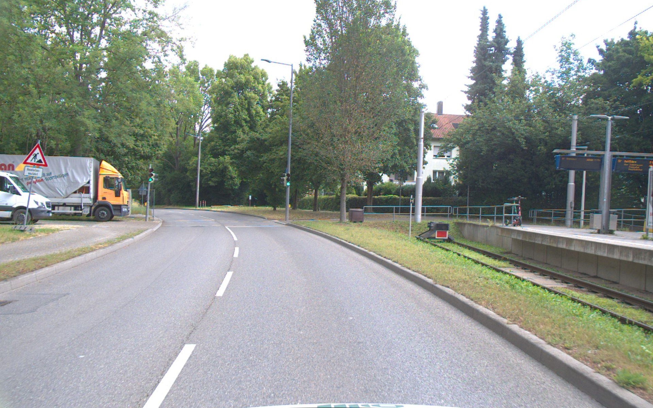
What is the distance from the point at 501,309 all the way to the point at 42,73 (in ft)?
104

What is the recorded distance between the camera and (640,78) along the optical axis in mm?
38291

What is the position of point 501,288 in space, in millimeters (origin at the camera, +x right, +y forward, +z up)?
(2645, 8578, -1305)

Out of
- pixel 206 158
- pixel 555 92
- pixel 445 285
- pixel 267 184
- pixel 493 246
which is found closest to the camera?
pixel 445 285

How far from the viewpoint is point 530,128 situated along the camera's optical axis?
119ft

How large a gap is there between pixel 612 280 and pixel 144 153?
4000 cm

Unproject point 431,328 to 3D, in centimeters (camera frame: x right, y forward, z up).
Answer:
(121, 670, -149)

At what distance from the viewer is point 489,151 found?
42.0 metres

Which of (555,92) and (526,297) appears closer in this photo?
(526,297)

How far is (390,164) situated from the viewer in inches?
1480

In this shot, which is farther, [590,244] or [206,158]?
[206,158]

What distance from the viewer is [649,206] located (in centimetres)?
1791

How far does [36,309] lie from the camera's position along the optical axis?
7.78 m

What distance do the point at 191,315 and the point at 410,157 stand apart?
116 feet

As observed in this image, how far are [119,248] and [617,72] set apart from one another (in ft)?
123

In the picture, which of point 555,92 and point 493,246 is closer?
point 493,246

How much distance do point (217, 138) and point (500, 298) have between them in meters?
72.2

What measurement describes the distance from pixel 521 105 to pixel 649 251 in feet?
86.8

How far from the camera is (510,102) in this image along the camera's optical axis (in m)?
38.7

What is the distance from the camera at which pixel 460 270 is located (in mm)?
10453

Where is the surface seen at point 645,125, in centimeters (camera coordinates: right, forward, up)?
(2189, 3834, 498)

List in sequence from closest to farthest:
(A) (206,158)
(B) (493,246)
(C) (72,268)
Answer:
(C) (72,268), (B) (493,246), (A) (206,158)

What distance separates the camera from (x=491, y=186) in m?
39.1
